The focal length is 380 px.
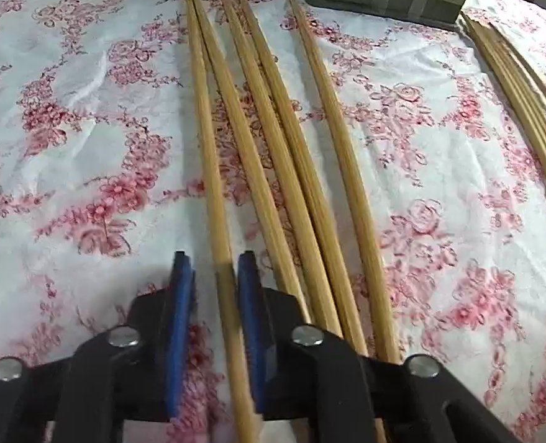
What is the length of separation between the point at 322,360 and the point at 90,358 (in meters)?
0.044

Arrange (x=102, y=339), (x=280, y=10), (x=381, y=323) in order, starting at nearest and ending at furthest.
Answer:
(x=102, y=339), (x=381, y=323), (x=280, y=10)

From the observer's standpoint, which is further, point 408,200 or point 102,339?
point 408,200

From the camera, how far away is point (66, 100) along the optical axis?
155 millimetres

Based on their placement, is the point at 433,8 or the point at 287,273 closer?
the point at 287,273

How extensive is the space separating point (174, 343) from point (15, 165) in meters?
0.116

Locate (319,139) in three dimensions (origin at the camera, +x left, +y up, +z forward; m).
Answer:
(-0.021, 0.037, 0.169)

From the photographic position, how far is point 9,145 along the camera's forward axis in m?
0.139

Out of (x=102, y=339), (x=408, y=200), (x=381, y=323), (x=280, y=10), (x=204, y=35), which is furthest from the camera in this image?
(x=280, y=10)

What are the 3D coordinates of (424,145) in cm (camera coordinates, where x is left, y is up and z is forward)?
(-7.7, 3.6, 17.9)

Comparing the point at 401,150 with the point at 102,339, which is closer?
the point at 102,339

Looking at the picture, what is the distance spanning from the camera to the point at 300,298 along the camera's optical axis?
12.9cm

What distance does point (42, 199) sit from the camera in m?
0.130

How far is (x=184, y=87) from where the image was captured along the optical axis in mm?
171

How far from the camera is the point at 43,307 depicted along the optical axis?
4.42 inches

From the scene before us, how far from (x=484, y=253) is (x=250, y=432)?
122mm

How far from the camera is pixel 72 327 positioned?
0.366 ft

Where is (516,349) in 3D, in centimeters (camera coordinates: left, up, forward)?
(-10.7, -5.8, 13.4)

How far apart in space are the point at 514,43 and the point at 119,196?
345 millimetres

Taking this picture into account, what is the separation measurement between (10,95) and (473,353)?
24.3 cm

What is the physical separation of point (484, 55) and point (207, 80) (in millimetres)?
214

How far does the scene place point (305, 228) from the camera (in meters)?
0.142

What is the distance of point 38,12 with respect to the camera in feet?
0.617
